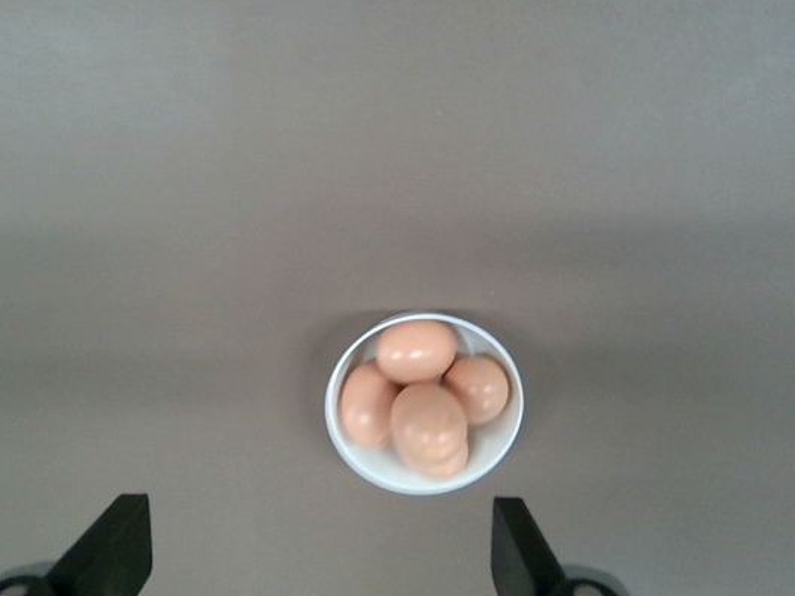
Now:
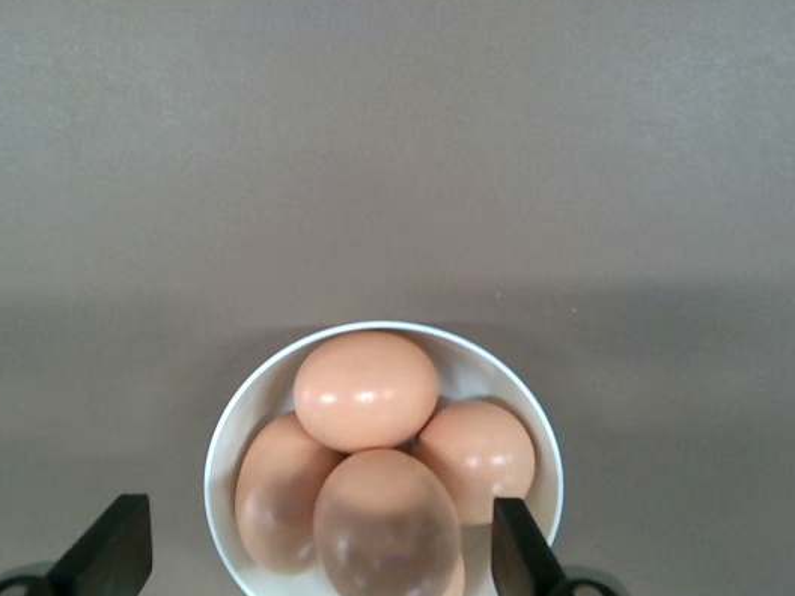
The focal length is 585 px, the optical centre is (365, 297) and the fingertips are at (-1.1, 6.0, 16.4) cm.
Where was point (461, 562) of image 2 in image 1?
[466, 442]
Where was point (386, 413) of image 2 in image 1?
[427, 363]
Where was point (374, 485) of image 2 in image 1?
[422, 400]
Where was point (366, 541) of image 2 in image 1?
[419, 428]
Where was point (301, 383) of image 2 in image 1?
[380, 347]
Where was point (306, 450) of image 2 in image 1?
[382, 382]
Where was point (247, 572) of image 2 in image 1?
[349, 447]
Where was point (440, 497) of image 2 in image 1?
[456, 407]
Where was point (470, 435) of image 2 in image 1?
[473, 376]
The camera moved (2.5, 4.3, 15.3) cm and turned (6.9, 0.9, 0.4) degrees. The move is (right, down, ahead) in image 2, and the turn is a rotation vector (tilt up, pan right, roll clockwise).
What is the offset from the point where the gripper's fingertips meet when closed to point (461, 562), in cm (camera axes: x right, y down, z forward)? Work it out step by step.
In image 1: (466, 442)
Lens distortion: small
Without the rotation = (466, 442) rotated by (-6.9, -0.9, -0.4) degrees = (462, 518)
Disparity in y = 518 - 562 = -44 px
Pixels from centre = 518 - 297 = 221 px
Depth = (focal length * move down - pixels from centre * move ahead) / disparity = (585 * 4.3 - 221 * 15.3) / (-44) = (2515.5 - 3381.3) / (-44) = -865.8 / (-44) = 19.7 cm
Right of the camera = (x - centre x) * depth / focal length = (461 - 365) * 19.7 / 585 = 3.2 cm
Down from the camera = (y - centre y) * depth / focal length = (562 - 297) * 19.7 / 585 = 8.9 cm
From the fingertips = (right, down, depth) - fingertips = (3.2, 8.9, 19.7) - (-1.1, 6.0, 16.4) = (4.3, 2.9, 3.3) cm
Between the fingers? no
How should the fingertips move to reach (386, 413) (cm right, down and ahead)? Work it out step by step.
In image 1: (427, 363)
Lens distortion: small
Without the rotation = (427, 363) rotated by (-6.9, -0.9, -0.4) degrees = (420, 435)
Disparity in x = 420 - 386 = 34 px
Pixels from centre = 420 - 365 = 55 px
Depth = (focal length * move right - pixels from centre * move ahead) / disparity = (585 * 2.5 - 55 * 15.3) / 34 = (1462.5 - 841.5) / 34 = 621 / 34 = 18.3 cm
Right of the camera = (x - centre x) * depth / focal length = (386 - 365) * 18.3 / 585 = 0.7 cm
Down from the camera = (y - centre y) * depth / focal length = (413 - 297) * 18.3 / 585 = 3.6 cm
From the fingertips = (right, down, depth) - fingertips = (0.7, 3.6, 18.3) - (-1.1, 6.0, 16.4) = (1.8, -2.4, 1.9) cm
Between the fingers? no
